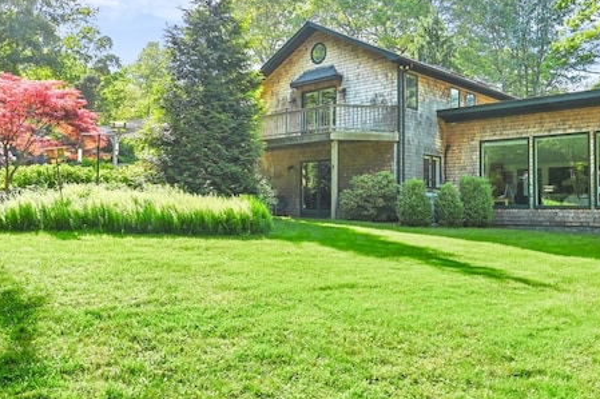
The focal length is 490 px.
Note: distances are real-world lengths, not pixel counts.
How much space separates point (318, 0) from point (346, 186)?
59.9ft

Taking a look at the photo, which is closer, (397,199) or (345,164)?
(397,199)

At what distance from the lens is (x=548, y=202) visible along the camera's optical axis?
1304 cm

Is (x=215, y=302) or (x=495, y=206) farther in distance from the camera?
(x=495, y=206)

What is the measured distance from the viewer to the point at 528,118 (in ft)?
43.8

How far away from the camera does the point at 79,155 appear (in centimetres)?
1237

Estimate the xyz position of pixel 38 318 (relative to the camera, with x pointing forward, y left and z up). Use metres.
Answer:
(3.31, 1.74, -0.79)

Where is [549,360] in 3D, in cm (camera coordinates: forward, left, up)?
(313, -162, -105)

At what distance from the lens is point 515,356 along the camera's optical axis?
10.4 feet

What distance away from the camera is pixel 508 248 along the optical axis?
8068 millimetres

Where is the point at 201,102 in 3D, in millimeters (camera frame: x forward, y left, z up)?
(11341, 2288, 2266)

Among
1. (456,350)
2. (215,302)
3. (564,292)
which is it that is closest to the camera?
(456,350)

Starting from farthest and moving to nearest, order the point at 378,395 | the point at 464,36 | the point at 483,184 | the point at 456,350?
1. the point at 464,36
2. the point at 483,184
3. the point at 456,350
4. the point at 378,395

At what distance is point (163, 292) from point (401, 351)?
1978 mm

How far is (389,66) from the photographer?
50.0ft

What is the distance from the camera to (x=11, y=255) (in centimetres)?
493

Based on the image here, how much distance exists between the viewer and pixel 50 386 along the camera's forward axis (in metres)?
2.51

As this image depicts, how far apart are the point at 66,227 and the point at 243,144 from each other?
5.20 m

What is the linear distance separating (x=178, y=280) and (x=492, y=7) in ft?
105

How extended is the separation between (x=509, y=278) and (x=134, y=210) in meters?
5.21

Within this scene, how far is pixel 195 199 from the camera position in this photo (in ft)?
26.8

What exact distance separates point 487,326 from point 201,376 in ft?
7.16

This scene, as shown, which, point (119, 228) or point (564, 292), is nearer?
point (564, 292)
